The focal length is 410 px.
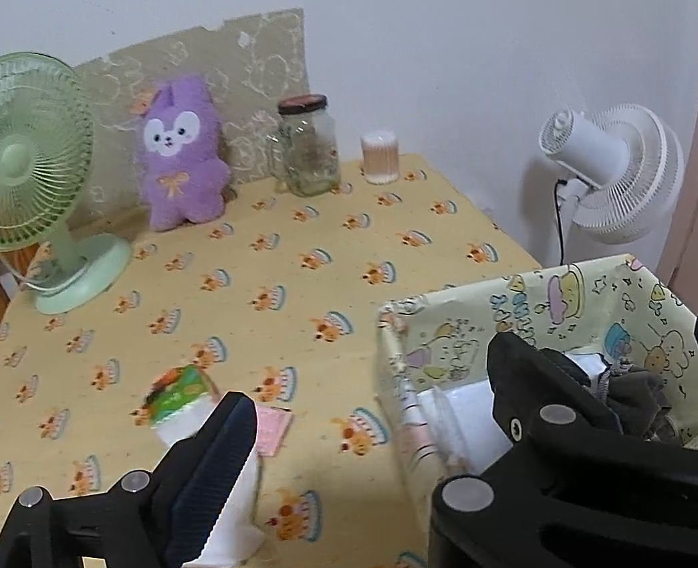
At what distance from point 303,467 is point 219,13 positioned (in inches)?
24.18

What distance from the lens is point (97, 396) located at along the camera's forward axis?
331mm

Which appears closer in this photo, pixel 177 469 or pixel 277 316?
pixel 177 469

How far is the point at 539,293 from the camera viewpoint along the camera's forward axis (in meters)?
0.249

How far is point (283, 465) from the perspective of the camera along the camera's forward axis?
267 millimetres

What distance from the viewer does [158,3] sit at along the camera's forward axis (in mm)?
469

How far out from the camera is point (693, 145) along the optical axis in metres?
0.811

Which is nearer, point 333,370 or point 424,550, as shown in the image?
point 424,550

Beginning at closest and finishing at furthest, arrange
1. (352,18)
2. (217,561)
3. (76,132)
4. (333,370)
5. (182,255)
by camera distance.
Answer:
(217,561) < (333,370) < (76,132) < (182,255) < (352,18)

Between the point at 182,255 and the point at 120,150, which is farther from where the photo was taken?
the point at 120,150

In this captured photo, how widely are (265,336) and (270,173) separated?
0.393 m

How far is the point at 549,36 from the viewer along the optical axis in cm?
63.4

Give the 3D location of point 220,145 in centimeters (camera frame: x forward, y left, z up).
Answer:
(63.1, 21.7, 22.6)

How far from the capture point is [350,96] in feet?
2.097

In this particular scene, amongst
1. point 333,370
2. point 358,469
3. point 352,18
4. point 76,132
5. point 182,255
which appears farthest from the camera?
point 352,18

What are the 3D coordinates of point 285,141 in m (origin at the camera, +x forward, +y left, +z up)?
(0.558, 0.093, 0.201)

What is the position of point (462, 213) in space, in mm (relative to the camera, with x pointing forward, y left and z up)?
(514, -146, 92)

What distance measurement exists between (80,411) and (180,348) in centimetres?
12.3

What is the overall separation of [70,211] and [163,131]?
18.5 centimetres

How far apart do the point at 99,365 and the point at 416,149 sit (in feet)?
2.028

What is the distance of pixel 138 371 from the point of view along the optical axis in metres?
0.353

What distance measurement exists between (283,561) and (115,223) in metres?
0.601

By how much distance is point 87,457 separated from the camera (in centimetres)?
27.6
